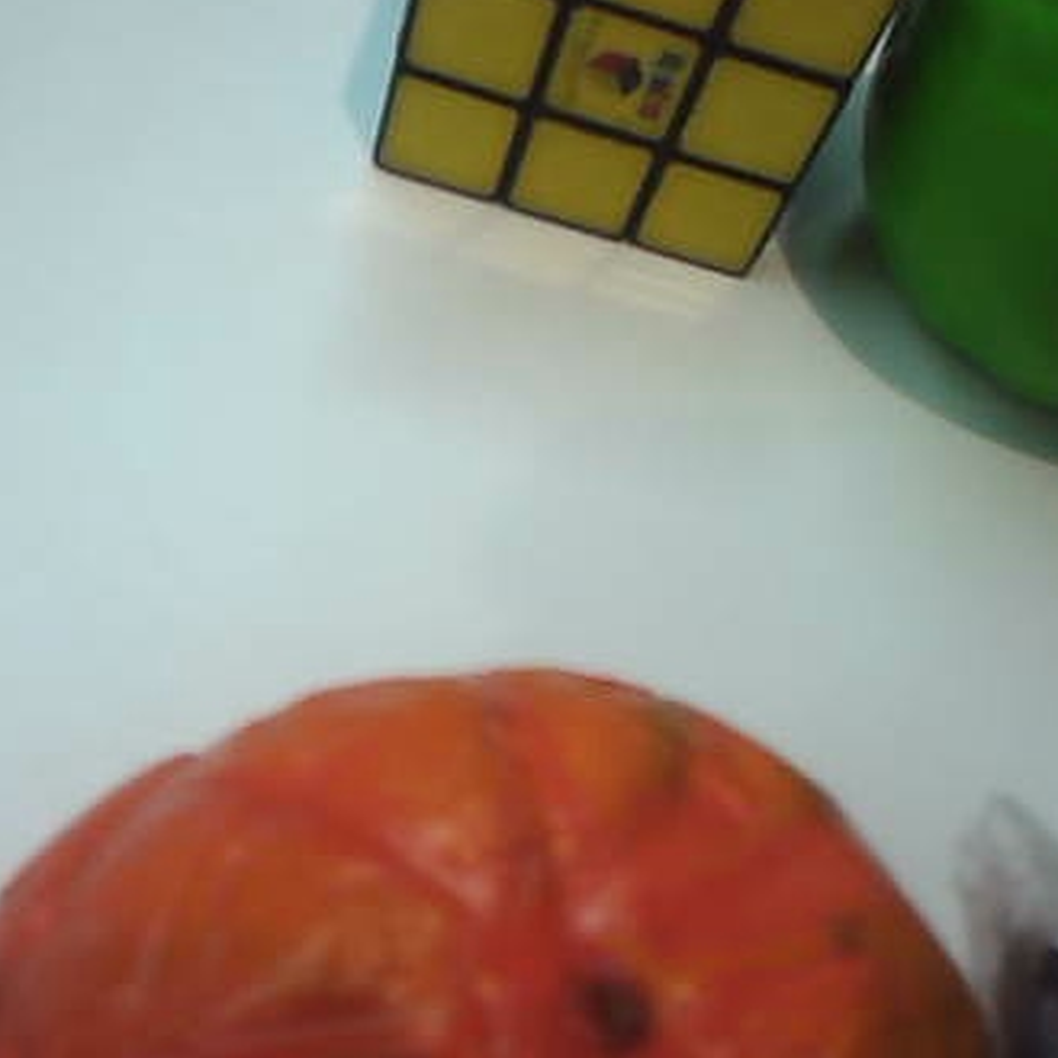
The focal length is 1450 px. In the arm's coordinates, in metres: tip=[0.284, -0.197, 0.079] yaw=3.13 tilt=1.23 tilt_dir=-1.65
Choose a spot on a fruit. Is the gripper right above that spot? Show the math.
Fruit: pixel (474, 924)
Going straight down, the gripper lands at: (418, 980)
Offset right in the picture ≈ 0.002 m
Offset up in the picture ≈ 0.000 m
Picture right, in the arm's axes = (cos(yaw), sin(yaw)) = (cos(3.13), sin(3.13)) = (-1.000, 0.012)
Picture up, in the arm's axes = (-sin(yaw), cos(yaw)) = (-0.012, -1.000)
Move = offset right * picture right + offset up * picture up = 0.002 * (-1.000, 0.012) + 0.000 * (-0.012, -1.000) = (-0.002, 0.000) m
Goal = tip + move = (0.284, -0.197) + (-0.002, 0.000) = (0.282, -0.197) m
Length of the move = sqrt((-0.002)^2 + 0.000^2) = 0.002 m
Lined up (within 0.02 m)? 0.002 < 0.02, so yes
